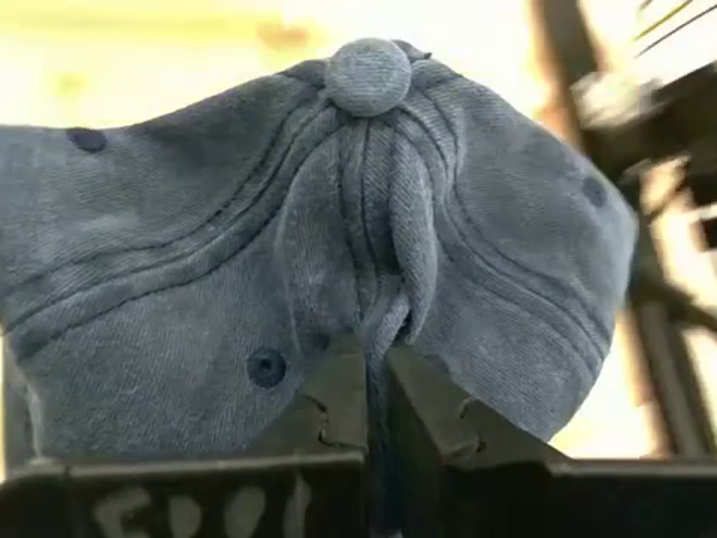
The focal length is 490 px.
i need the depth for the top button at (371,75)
115 mm
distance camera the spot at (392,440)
88 mm
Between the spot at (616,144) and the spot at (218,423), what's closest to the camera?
The spot at (218,423)
